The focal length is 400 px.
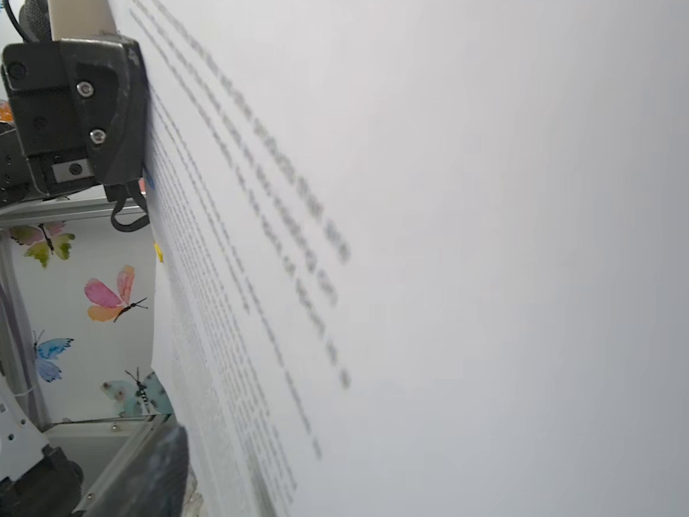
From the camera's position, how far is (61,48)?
0.147 metres

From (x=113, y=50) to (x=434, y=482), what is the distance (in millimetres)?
155

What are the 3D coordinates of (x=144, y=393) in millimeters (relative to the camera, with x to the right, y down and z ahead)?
(-383, 239, 731)

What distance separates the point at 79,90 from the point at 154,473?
0.147m

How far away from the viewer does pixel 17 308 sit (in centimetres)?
65.9

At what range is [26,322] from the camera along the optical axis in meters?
0.673

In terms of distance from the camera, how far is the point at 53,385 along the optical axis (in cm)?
71.3

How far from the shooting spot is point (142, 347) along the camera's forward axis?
711 mm

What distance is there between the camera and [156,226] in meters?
0.166

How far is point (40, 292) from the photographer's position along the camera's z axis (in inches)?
26.17

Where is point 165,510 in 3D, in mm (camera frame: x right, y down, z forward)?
(-32, 42, 71)

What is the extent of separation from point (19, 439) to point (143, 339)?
317mm

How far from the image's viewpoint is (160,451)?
0.262ft

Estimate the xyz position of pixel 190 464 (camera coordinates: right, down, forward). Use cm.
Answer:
(-3.3, 4.0, 8.3)

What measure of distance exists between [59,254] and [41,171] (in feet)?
2.003

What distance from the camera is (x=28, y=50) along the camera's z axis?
146 mm

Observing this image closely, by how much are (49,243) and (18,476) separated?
15.64 inches
